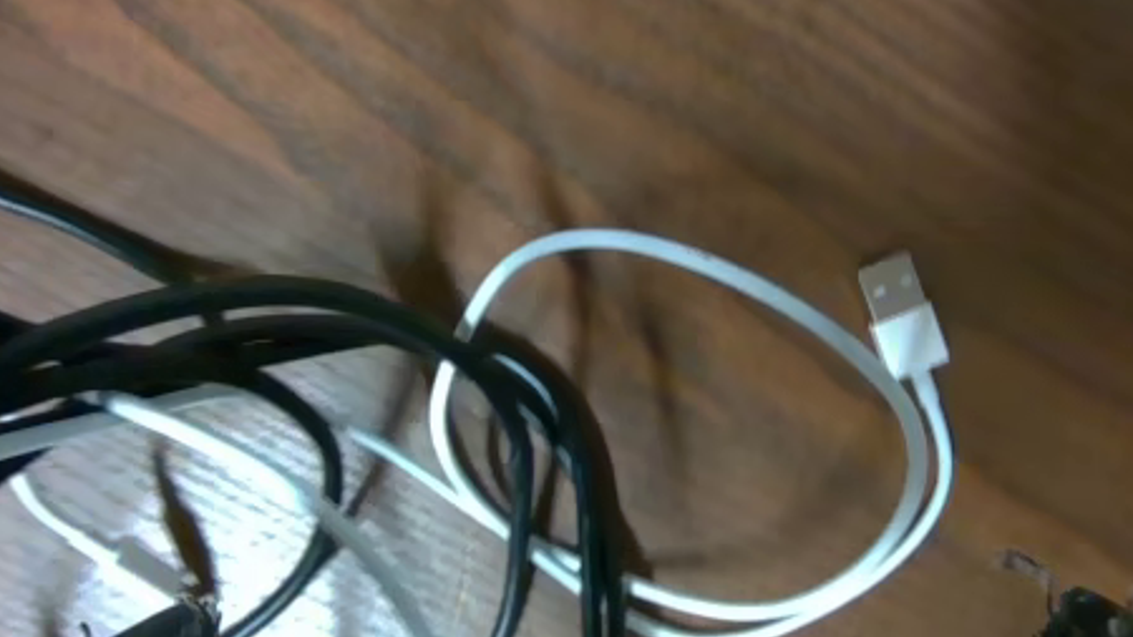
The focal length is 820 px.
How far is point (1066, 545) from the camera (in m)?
0.19
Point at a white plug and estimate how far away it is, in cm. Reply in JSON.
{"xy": [905, 328], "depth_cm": 18.3}
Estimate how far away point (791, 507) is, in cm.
18.9
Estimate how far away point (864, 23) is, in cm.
17.7
